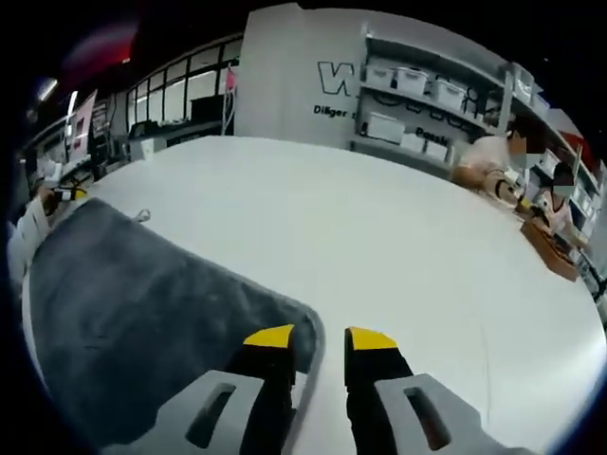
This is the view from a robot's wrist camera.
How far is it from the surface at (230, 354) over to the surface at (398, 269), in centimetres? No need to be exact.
A straight line from the surface at (230, 354) to the surface at (398, 269) would be 22 centimetres long.
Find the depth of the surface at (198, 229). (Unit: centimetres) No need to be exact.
The surface at (198, 229) is at a depth of 26 centimetres.
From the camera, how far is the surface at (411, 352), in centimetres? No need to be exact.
From where the picture was taken, the surface at (411, 352) is about 15 centimetres away.
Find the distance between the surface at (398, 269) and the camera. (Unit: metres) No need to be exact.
The surface at (398, 269) appears at a camera distance of 0.24 metres.
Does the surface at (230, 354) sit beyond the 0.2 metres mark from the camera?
No
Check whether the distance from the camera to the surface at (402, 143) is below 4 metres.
Yes
